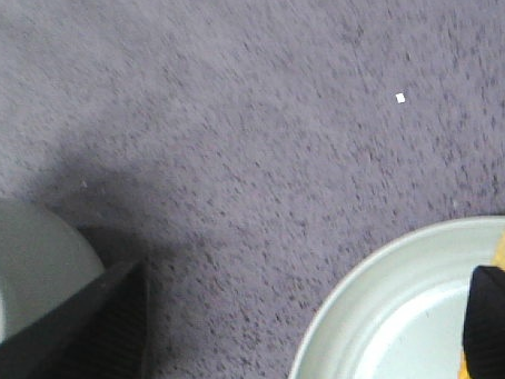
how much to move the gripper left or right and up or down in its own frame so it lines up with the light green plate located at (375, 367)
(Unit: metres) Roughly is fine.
right: 0.03 metres, then down: 0.11 metres
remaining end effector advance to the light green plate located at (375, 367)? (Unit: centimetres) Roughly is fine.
about 11 centimetres
